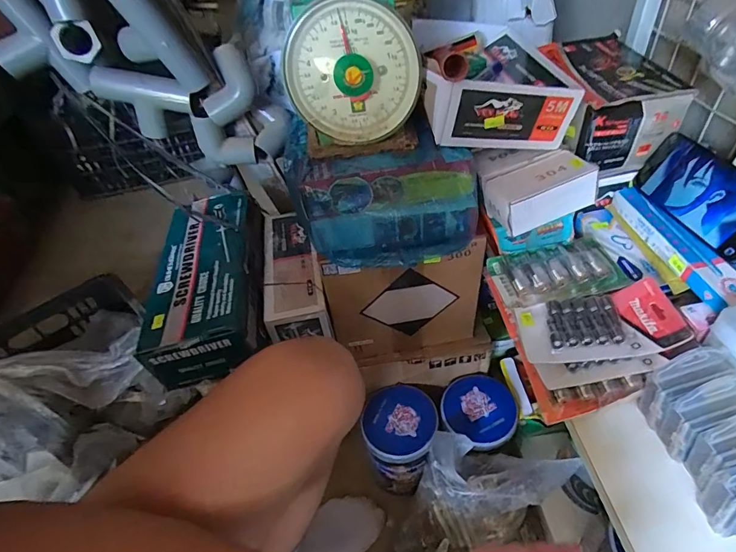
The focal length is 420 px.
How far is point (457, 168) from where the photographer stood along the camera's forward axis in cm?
46.6

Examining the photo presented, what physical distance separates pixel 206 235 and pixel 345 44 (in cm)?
33.0

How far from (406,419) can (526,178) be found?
1.268ft

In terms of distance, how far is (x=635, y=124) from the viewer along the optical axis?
46.7 cm

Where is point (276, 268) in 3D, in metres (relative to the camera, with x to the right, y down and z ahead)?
(-0.123, -0.010, 0.598)

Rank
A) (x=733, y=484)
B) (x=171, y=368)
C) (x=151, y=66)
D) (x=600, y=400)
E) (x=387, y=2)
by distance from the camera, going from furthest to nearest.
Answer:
(x=151, y=66) > (x=171, y=368) > (x=387, y=2) > (x=600, y=400) > (x=733, y=484)

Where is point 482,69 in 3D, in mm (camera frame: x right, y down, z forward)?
(150, -270, 541)

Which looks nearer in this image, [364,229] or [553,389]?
[553,389]

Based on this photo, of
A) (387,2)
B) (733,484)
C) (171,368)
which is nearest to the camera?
(733,484)

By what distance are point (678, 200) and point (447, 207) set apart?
0.869 feet

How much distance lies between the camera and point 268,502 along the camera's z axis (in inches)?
12.71

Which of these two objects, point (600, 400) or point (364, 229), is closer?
point (600, 400)

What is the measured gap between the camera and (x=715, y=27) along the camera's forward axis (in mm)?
393

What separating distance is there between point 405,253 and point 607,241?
10.01 inches

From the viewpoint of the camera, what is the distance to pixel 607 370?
376 millimetres

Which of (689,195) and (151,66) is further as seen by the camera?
(151,66)

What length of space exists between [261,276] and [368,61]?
30.9cm

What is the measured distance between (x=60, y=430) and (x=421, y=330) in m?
0.545

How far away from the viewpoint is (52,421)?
669mm

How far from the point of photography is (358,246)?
0.505 m

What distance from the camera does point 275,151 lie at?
2.258 feet

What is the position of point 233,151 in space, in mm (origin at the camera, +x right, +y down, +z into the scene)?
(-204, -192, 681)

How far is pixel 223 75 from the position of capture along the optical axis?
24.29 inches
